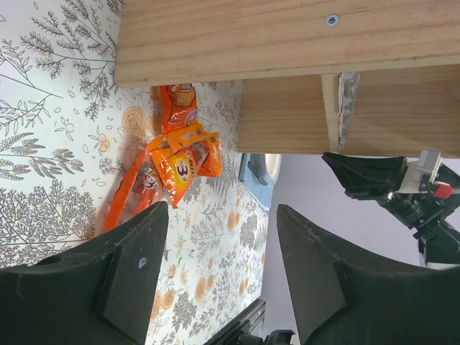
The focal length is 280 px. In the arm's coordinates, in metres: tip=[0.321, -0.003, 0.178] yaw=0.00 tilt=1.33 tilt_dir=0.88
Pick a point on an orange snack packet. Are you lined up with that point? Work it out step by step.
Orange snack packet: pixel (177, 98)
Where the gripper would land, going straight down: (21, 195)
Error right in the image: about 0.173 m
Error up in the image: about 0.106 m
Image right, in the arm's axes = (cos(yaw), sin(yaw)) = (cos(0.00), sin(0.00)) = (1.000, 0.000)
Image up, in the arm's axes = (-sin(yaw), cos(yaw)) = (0.000, 1.000)
Move = error right * image right + error up * image up = 0.173 * (1.000, 0.000) + 0.106 * (0.000, 1.000) = (0.173, 0.106) m
Goal = tip + move = (0.321, -0.003) + (0.173, 0.106) = (0.494, 0.103) m
Length of the move = sqrt(0.173^2 + 0.106^2) = 0.203 m
Lined up (within 0.02 m)? 0.203 >= 0.02, so no
